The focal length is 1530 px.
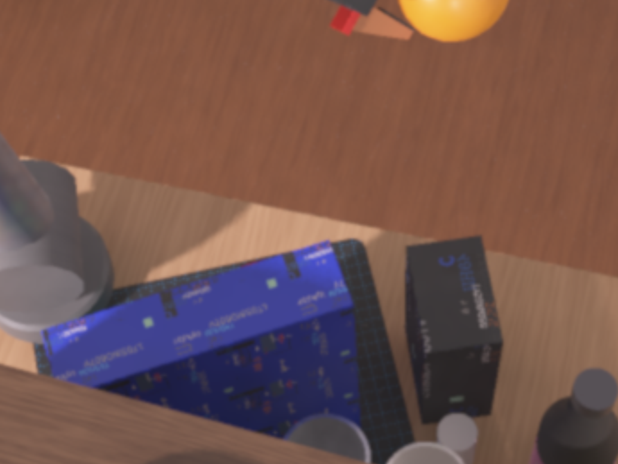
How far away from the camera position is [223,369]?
1036mm

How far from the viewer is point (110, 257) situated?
133.1cm

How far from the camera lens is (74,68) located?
2544 mm

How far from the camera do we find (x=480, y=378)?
46.74 inches

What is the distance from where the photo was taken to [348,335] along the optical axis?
1.054 metres

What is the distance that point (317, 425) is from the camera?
1174 mm

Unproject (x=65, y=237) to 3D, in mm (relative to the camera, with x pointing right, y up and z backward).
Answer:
(-196, -4, -1227)

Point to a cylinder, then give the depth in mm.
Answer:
(459,436), 1194 mm

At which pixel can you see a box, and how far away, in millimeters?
[452,328], 1130 millimeters

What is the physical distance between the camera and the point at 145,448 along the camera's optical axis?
0.874 m

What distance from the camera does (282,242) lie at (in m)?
1.348

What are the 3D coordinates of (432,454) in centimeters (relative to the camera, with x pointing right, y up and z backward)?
(9.5, -17.1, -118.3)
